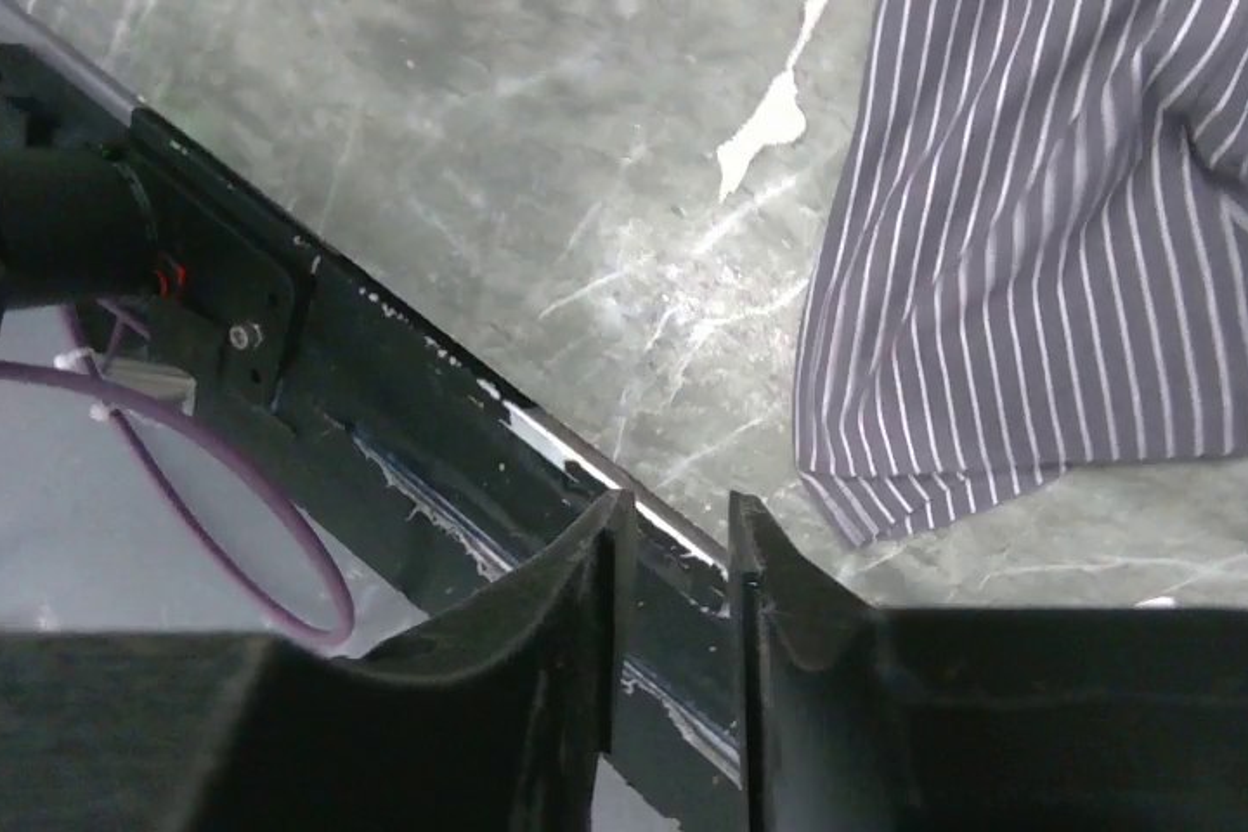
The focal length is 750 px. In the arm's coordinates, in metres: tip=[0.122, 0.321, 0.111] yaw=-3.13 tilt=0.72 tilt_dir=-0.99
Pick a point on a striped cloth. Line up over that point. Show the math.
Striped cloth: pixel (1124, 281)
Where the gripper would land: (829, 394)
Offset right in the picture ≈ 0.076 m
Offset up in the picture ≈ 0.038 m
Picture right, in the arm's axes = (cos(yaw), sin(yaw)) = (cos(-3.13), sin(-3.13)) = (-1.000, -0.012)
Picture up, in the arm's axes = (-sin(yaw), cos(yaw)) = (0.012, -1.000)
Move = offset right * picture right + offset up * picture up = 0.076 * (-1.000, -0.012) + 0.038 * (0.012, -1.000) = (-0.076, -0.039) m
New position = tip + move = (0.122, 0.321) + (-0.076, -0.039) = (0.046, 0.282) m
Distance to move = sqrt((-0.076)^2 + (-0.039)^2) = 0.085 m
Lined up to begin with (within 0.02 m)? 0.085 >= 0.02, so no
